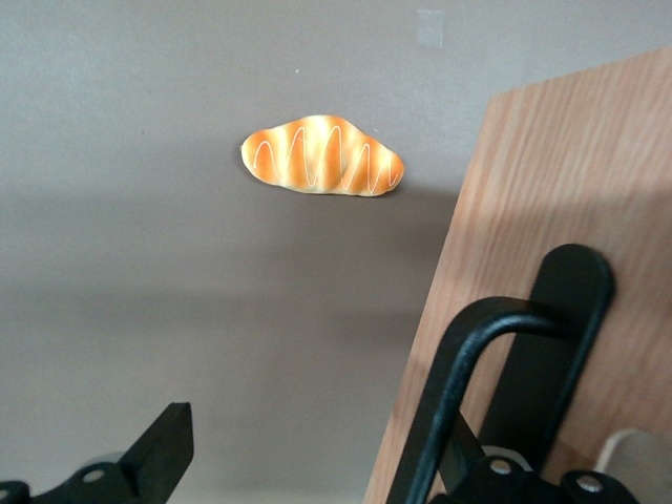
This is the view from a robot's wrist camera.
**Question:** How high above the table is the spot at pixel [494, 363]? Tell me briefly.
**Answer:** Measured up from the table, the spot at pixel [494, 363] is at 22.9 cm.

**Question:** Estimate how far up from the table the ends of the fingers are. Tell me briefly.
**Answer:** To bring its tips level with the table, the hand must descend 21.7 cm.

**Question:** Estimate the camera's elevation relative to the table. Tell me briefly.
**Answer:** The camera is 36.3 cm above the table.

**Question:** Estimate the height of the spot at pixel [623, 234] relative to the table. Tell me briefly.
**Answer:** The spot at pixel [623, 234] is 25.8 cm above the table.

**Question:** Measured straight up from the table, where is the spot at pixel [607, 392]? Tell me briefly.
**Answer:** The spot at pixel [607, 392] is 27.2 cm above the table.

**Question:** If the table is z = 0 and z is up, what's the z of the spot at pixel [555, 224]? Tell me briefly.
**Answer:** Relative to the table, the height of the spot at pixel [555, 224] is 23.2 cm.

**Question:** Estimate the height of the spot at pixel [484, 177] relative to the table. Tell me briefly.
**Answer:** Relative to the table, the height of the spot at pixel [484, 177] is 18.0 cm.

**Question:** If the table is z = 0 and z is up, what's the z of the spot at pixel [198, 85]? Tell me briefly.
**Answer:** Relative to the table, the height of the spot at pixel [198, 85] is 0.0 cm.

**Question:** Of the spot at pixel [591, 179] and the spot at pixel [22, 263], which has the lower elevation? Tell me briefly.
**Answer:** The one that's lower is the spot at pixel [22, 263].

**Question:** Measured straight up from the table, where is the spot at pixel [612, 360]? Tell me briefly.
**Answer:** Relative to the table, the height of the spot at pixel [612, 360] is 27.0 cm.

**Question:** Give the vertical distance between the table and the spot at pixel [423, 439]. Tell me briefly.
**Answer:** The spot at pixel [423, 439] is 25.9 cm above the table.

